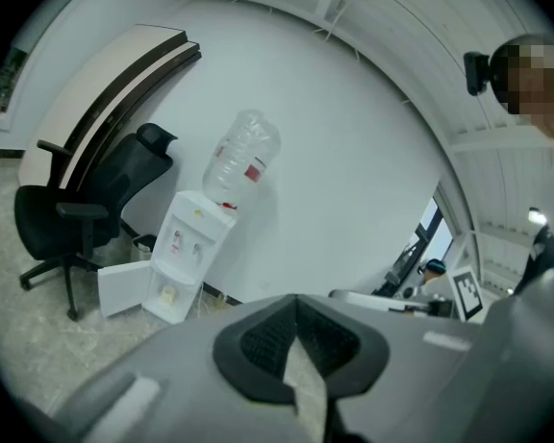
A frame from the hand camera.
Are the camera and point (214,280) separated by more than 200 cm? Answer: No.
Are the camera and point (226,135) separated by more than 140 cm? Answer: No.
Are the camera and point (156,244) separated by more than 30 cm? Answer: Yes.
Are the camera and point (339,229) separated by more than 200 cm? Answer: No.
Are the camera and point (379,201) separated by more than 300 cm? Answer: No.
